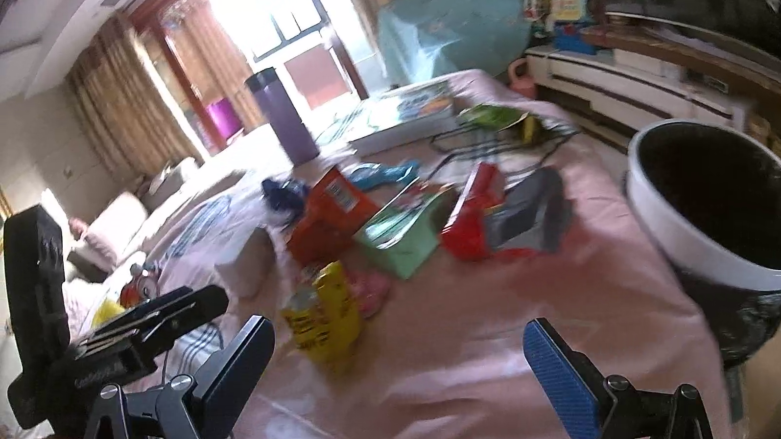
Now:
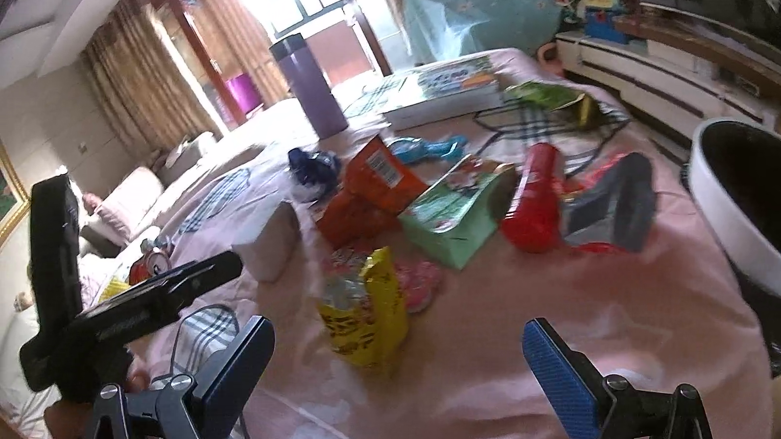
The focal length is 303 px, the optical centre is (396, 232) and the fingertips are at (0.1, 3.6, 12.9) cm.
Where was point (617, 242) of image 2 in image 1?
[547, 246]
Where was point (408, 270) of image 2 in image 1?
[363, 282]
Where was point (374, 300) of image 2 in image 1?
[326, 303]
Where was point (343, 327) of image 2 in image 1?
[301, 326]
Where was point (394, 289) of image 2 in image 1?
[343, 296]
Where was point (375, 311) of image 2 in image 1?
[328, 313]
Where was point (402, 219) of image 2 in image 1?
[355, 238]
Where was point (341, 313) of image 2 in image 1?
[299, 314]
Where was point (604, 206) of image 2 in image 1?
[532, 216]
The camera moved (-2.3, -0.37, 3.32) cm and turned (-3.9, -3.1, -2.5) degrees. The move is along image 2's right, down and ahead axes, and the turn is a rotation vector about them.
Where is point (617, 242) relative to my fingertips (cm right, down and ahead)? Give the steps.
In image 1: (547, 246)
Lens distortion: too large to triangulate
Depth by eye ≈ 12.1 cm
Right of the camera ≈ 11.0 cm
Down from the camera ≈ 0.5 cm
Offset = (right, down, depth) - fingertips = (11.0, 0.5, 12.1) - (0.1, 3.6, 12.9) = (10.9, -3.1, -0.8) cm
Between the fingers? no
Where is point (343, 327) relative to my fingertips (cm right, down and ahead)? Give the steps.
In image 1: (301, 326)
Lens distortion: too large to triangulate
Depth by eye ≈ 13.8 cm
Right of the camera ≈ -2.6 cm
Down from the camera ≈ 4.5 cm
Offset = (right, down, depth) - fingertips = (-2.6, 4.5, 13.8) - (0.1, 3.6, 12.9) = (-2.7, 0.9, 0.9) cm
Between the fingers? maybe
